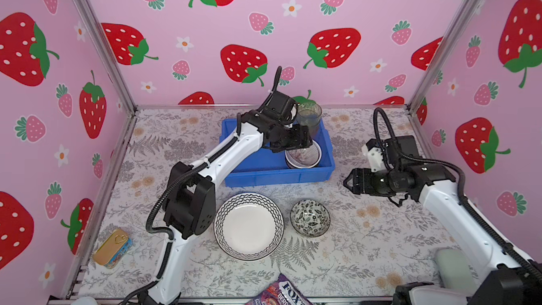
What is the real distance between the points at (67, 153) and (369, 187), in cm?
84.8
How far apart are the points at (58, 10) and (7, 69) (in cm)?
26.4
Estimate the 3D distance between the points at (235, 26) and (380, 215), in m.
0.782
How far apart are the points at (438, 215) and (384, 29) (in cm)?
70.5
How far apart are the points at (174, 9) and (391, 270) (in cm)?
102.6
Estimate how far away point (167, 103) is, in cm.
128.1
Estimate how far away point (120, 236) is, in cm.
84.6
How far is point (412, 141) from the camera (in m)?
0.659
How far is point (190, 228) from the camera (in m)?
0.565
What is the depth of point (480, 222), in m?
0.481
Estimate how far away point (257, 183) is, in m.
1.002
